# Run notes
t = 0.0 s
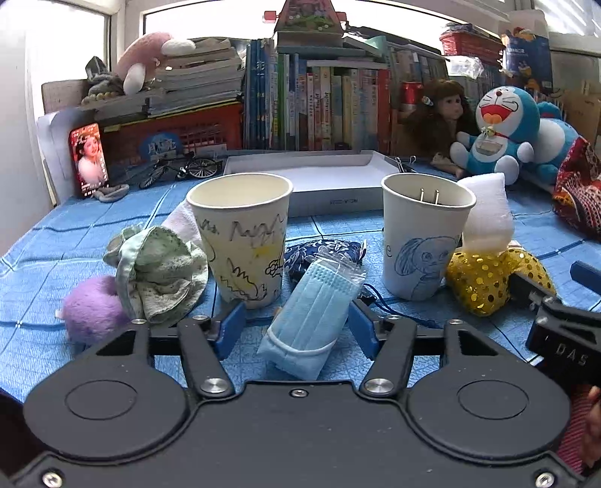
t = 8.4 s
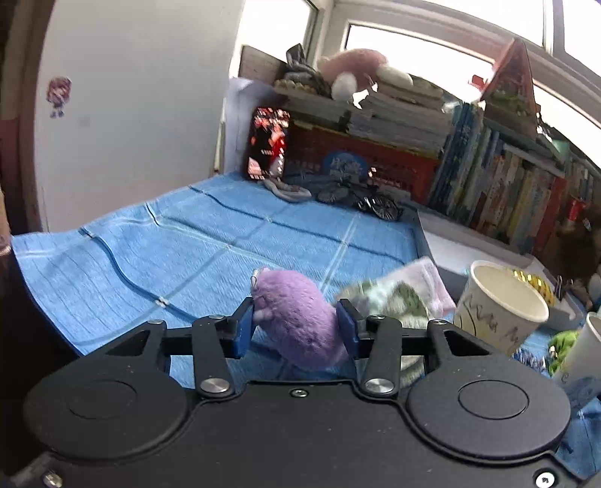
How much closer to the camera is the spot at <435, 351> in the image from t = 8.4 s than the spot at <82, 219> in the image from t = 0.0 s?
29.3 centimetres
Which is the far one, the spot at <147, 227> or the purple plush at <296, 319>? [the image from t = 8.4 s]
the spot at <147, 227>
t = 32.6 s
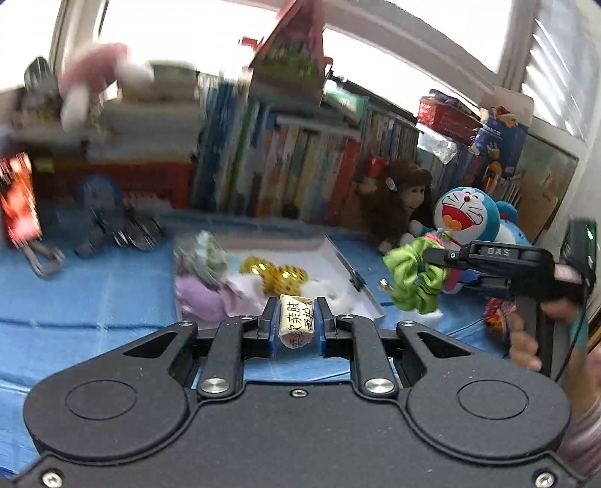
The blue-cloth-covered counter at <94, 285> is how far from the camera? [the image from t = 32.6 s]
approx. 33.5 centimetres
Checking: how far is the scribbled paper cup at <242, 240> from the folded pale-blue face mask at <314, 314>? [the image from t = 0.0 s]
approx. 6.6 centimetres
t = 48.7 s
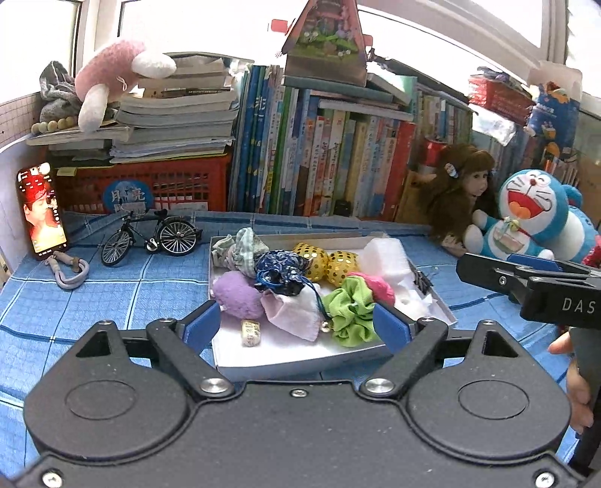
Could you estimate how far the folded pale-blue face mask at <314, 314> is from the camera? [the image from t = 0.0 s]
approx. 17.2 centimetres
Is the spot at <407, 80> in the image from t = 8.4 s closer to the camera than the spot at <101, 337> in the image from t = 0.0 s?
no
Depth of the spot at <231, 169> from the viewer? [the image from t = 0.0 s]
approx. 52.3 centimetres
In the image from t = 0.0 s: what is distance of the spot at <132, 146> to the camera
approx. 55.6 centimetres
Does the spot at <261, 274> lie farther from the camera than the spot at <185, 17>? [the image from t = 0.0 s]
no
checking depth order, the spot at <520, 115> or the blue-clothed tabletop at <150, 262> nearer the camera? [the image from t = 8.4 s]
the blue-clothed tabletop at <150, 262>
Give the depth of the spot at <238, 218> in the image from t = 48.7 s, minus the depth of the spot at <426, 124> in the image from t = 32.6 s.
-24.7 centimetres
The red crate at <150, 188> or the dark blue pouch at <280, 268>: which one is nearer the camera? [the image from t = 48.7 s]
the dark blue pouch
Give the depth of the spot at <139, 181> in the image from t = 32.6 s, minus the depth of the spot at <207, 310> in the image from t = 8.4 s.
25.1 centimetres
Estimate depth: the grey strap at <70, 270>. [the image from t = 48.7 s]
approx. 33.1 centimetres
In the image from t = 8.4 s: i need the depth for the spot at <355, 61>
approx. 51.6 centimetres
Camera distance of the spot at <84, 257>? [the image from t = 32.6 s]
approx. 37.0 centimetres
